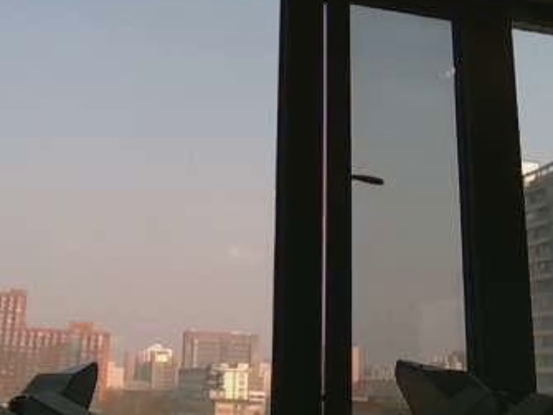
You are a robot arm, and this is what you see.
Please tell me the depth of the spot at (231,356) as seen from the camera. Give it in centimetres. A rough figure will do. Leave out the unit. 122
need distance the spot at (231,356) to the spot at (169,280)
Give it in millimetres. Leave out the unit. 185
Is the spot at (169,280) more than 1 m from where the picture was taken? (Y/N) Y
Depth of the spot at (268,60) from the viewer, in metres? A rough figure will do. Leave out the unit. 1.39
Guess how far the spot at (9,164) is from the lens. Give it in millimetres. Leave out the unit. 1178
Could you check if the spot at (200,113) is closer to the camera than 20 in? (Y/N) N
